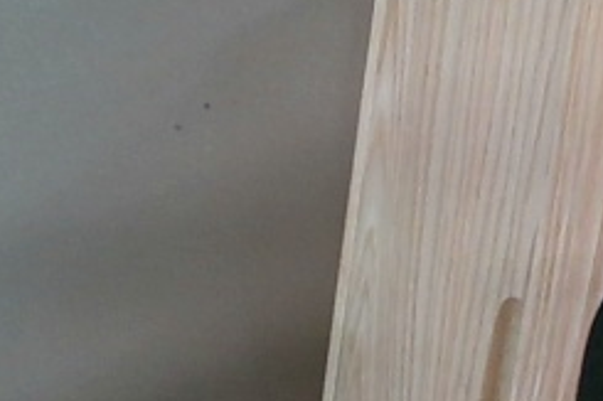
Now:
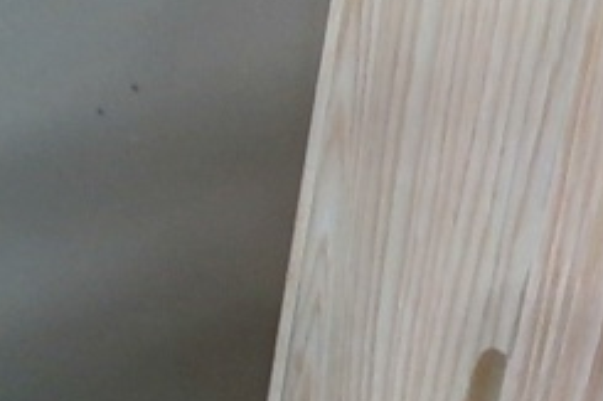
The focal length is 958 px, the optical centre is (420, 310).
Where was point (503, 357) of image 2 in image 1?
[519, 302]
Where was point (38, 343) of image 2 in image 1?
[128, 328]
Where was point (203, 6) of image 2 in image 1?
[263, 35]
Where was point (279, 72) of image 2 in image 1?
[329, 90]
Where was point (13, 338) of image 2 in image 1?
[107, 323]
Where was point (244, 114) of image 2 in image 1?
[300, 127]
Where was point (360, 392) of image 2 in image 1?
[404, 356]
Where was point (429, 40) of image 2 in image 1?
[453, 51]
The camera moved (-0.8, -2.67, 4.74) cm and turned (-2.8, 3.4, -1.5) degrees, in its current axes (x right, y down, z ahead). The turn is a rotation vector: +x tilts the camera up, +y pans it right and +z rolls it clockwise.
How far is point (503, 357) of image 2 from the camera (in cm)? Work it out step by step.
Match in image 1: (519, 302)
Lens distortion: small
Without the rotation = (519, 302) rotated by (2.8, -3.4, 1.5) degrees = (463, 257)
Parallax in y = 257 - 357 = -100 px
Pixels from centre = 257 - 310 = -53 px
Depth = (focal length · move down - pixels from centre · move ahead) / parallax = (958 · (-2.67) - (-53) · 4.74) / (-100) = (-2557.86 - (-251.22)) / (-100) = -2306.64 / (-100) = 23.1 cm
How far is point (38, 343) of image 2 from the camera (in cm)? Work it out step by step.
Match in image 1: (128, 328)
Lens distortion: small
Without the rotation = (128, 328) rotated by (2.8, -3.4, 1.5) degrees = (65, 272)
Parallax in y = 272 - 343 = -71 px
Pixels from centre = 272 - 310 = -38 px
Depth = (focal length · move down - pixels from centre · move ahead) / parallax = (958 · (-2.67) - (-38) · 4.74) / (-71) = (-2557.86 - (-180.12)) / (-71) = -2377.74 / (-71) = 33.5 cm
